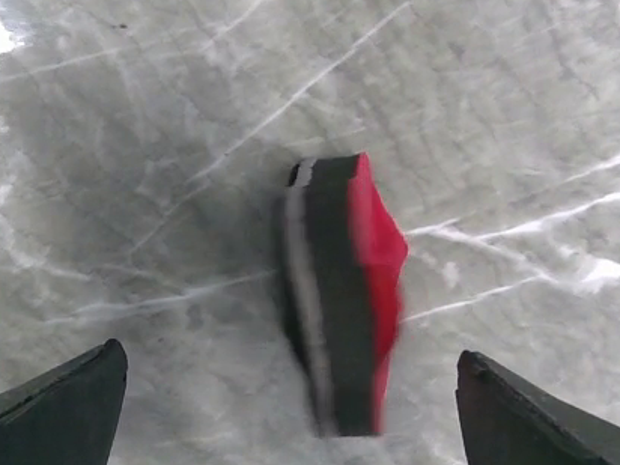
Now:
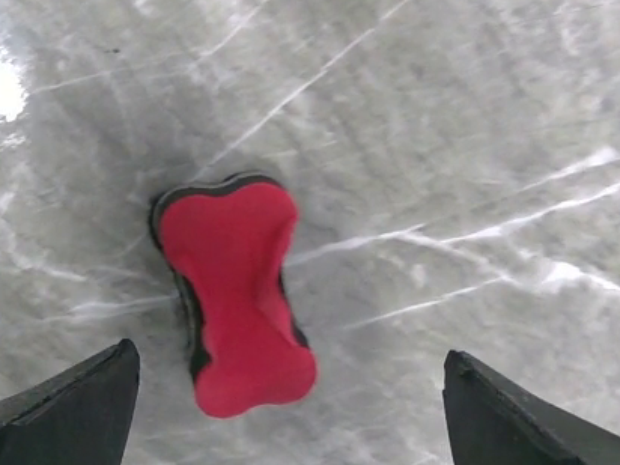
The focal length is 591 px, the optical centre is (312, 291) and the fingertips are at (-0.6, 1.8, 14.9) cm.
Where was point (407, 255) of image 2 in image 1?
[439, 251]
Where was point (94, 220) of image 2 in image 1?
[99, 215]
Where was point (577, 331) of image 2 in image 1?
[617, 333]
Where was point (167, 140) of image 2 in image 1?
[180, 127]
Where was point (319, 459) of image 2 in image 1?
out of view
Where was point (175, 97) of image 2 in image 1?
[188, 78]
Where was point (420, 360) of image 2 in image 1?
[449, 363]
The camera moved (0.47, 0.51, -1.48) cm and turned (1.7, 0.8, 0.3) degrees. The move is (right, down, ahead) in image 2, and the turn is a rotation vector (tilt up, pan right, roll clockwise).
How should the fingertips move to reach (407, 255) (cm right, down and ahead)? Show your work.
In image 1: (439, 251)
Lens distortion: small
Without the rotation = (439, 251) rotated by (-1.7, -0.8, -0.3) degrees = (430, 268)
Disparity in x = 430 - 407 = 23 px
Pixels from centre = 430 - 312 = 118 px
Depth = (focal length × move right - pixels from centre × move ahead) / disparity = (591 × 0.47 - 118 × (-1.48)) / 23 = (277.77 - (-174.64)) / 23 = 452.41 / 23 = 19.7 cm
Right of the camera = (x - centre x) × depth / focal length = (407 - 312) × 19.7 / 591 = 3.2 cm
Down from the camera = (y - centre y) × depth / focal length = (255 - 291) × 19.7 / 591 = -1.2 cm
From the fingertips = (right, down, depth) - fingertips = (3.2, -1.2, 19.7) - (-0.6, 1.8, 14.9) = (3.8, -3.0, 4.8) cm
Is that point where the fingertips would close? no
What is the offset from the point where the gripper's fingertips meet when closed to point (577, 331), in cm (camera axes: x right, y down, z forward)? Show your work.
In image 1: (617, 333)
Lens distortion: small
Without the rotation = (617, 333) rotated by (-1.7, -0.8, -0.3) degrees = (608, 349)
Disparity in x = 608 - 577 = 31 px
Pixels from centre = 608 - 312 = 296 px
Depth = (focal length × move right - pixels from centre × move ahead) / disparity = (591 × 0.47 - 296 × (-1.48)) / 31 = (277.77 - (-438.08)) / 31 = 715.85 / 31 = 23.1 cm
Right of the camera = (x - centre x) × depth / focal length = (577 - 312) × 23.1 / 591 = 10.4 cm
Down from the camera = (y - centre y) × depth / focal length = (331 - 291) × 23.1 / 591 = 1.6 cm
From the fingertips = (right, down, depth) - fingertips = (10.4, 1.6, 23.1) - (-0.6, 1.8, 14.9) = (11.0, -0.2, 8.2) cm
Is that point where the fingertips would close? no
